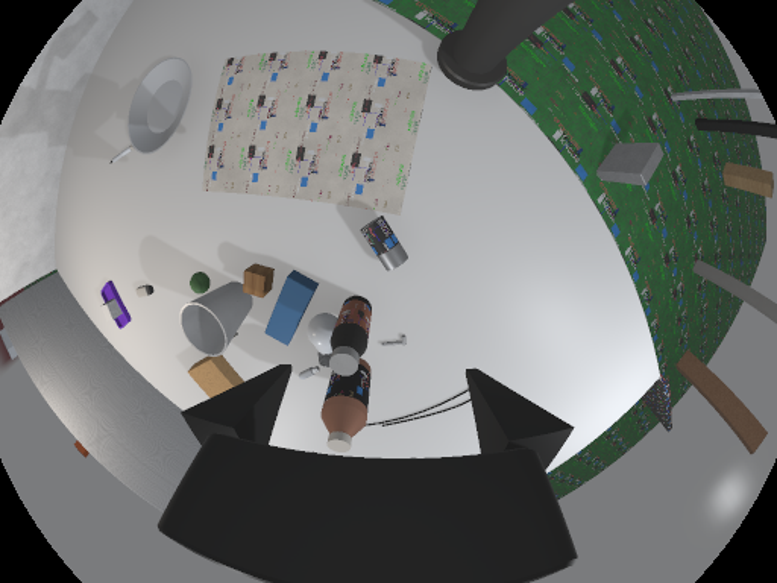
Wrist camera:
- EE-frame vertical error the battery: Up 0.041 m
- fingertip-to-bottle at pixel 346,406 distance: 0.195 m
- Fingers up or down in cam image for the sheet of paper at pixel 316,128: Up
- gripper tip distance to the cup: 0.244 m
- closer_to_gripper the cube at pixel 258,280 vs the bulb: The bulb
